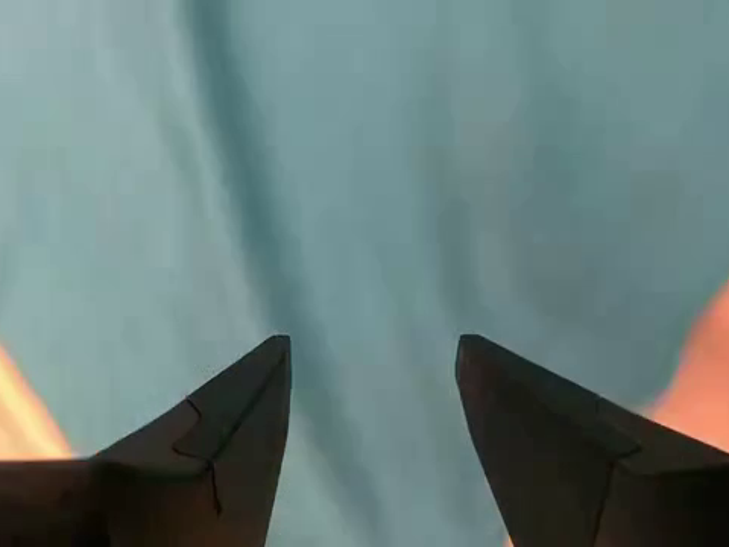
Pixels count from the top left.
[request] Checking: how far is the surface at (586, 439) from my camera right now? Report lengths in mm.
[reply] It's roughly 64 millimeters from the lens.
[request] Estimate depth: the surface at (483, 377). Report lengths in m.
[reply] 0.092 meters, roughly.
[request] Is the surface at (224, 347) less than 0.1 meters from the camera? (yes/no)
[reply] no
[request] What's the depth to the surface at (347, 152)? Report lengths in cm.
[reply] 14.6 centimeters from the camera.
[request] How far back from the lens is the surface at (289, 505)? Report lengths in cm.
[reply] 16.4 centimeters or so.
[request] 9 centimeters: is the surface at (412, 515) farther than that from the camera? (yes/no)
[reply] yes
